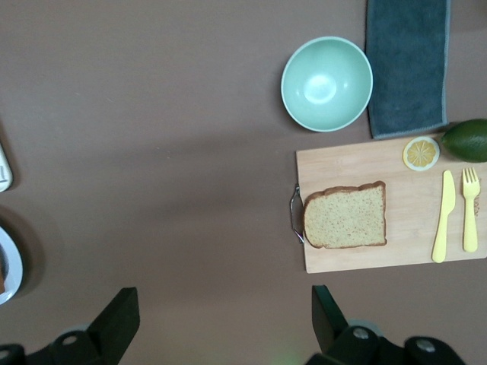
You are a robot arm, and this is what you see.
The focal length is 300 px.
end effector approach offset of the blue bowl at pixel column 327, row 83 (cm): 32.8
axial distance tip to the cutting board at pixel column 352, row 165 (cm): 34.6
required lateral move for the blue bowl: right
side offset from the jaws to the cutting board (cm; use signs: + is right): 19.8
